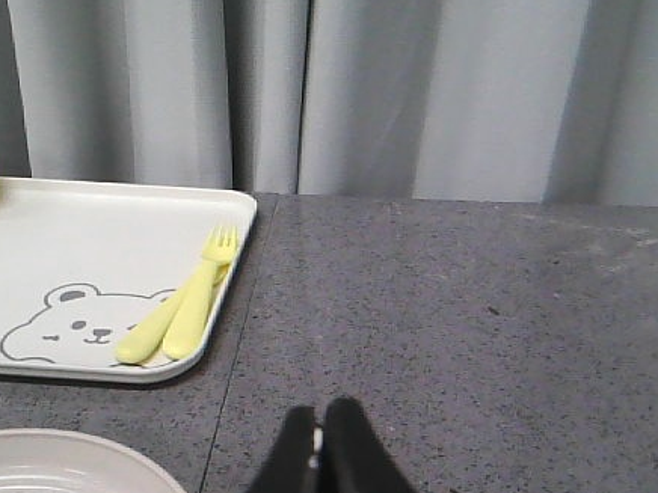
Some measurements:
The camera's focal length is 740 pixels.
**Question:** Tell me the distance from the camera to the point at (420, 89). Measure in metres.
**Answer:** I'd say 0.670 m.

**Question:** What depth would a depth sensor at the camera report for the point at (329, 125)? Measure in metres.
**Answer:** Its depth is about 0.662 m.

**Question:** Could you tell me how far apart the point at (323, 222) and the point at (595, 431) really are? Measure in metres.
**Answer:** approx 0.300 m

